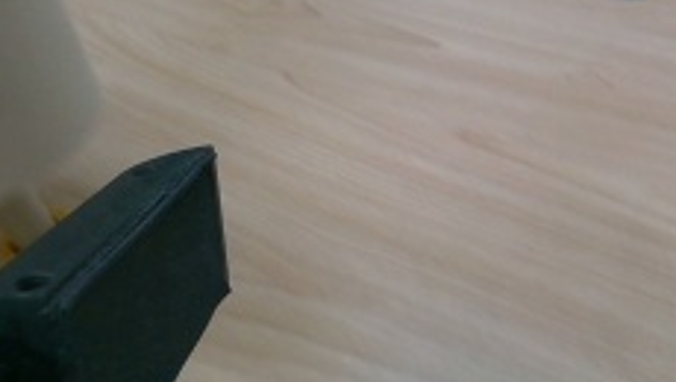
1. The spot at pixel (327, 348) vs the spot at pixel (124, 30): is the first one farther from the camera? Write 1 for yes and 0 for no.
0
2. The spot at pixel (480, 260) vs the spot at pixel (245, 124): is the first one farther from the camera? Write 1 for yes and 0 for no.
0
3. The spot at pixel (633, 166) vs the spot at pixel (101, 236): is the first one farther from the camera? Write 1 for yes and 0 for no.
1
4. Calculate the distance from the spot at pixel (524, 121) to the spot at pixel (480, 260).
Approx. 0.074m
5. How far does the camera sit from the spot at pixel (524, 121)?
Approx. 0.261m
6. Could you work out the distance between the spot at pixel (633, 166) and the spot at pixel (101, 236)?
Approx. 0.213m
